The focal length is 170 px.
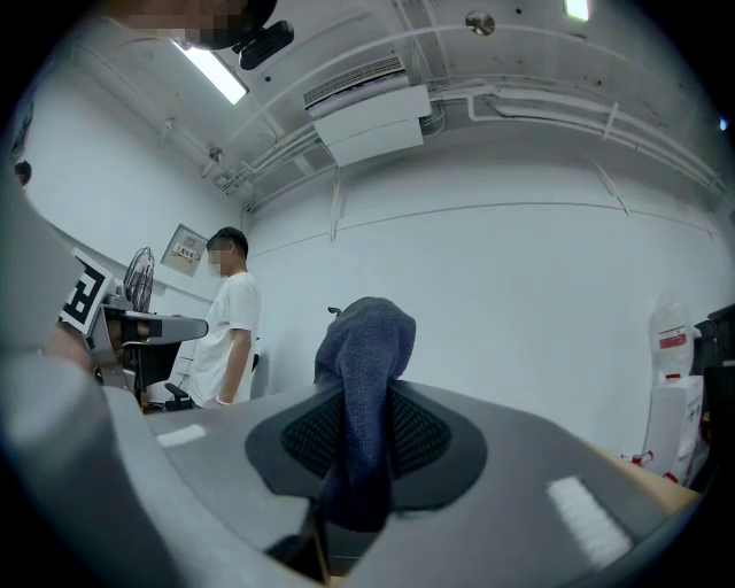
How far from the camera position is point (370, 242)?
4.291 feet

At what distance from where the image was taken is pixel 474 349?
2.631 feet

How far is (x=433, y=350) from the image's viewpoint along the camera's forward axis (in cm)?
88.5

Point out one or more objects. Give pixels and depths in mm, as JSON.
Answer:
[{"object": "cloth", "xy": [365, 345], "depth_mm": 98}]

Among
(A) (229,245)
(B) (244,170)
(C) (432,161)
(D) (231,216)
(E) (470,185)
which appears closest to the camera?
(A) (229,245)

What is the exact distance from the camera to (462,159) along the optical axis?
4.101 ft

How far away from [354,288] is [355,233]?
0.499m

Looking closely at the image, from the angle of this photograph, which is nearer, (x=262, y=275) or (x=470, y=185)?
(x=470, y=185)

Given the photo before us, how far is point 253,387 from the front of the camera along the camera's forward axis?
4.304 ft

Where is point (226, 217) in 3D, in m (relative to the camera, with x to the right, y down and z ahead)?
(-2.124, -1.122, 2.059)

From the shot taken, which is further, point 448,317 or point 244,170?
point 244,170

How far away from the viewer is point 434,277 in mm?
1020

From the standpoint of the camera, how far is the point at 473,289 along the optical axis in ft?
2.959

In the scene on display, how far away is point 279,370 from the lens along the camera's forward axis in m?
1.250

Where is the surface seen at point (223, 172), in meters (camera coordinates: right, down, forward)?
(-2.022, -1.669, 1.704)

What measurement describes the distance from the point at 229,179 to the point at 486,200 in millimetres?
3094

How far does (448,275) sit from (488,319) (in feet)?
1.136

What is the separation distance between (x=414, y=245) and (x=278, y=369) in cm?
142.5
